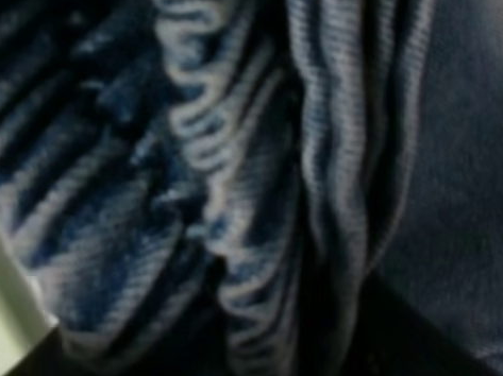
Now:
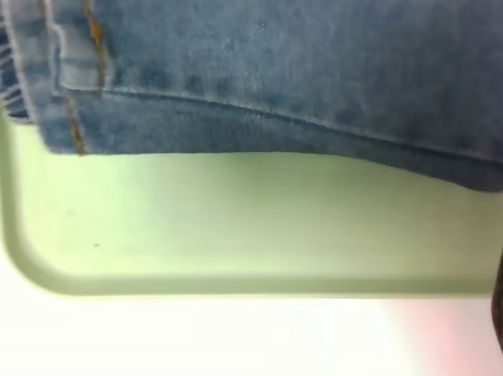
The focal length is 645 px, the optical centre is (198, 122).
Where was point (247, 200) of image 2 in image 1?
out of view
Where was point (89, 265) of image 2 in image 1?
out of view
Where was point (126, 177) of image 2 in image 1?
out of view
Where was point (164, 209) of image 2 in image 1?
out of view
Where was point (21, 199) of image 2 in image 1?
out of view
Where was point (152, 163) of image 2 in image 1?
out of view
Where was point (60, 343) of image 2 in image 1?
out of view
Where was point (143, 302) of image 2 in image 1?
out of view
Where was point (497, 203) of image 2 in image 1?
out of view
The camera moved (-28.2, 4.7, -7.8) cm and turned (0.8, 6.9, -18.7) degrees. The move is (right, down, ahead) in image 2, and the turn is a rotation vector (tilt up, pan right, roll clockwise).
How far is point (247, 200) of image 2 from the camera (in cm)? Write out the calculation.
Match in image 1: out of view, so can't triangulate
Estimated depth: about 29.9 cm
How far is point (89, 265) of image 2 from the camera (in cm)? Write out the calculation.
Match in image 1: out of view, so can't triangulate
Estimated depth: about 30.9 cm
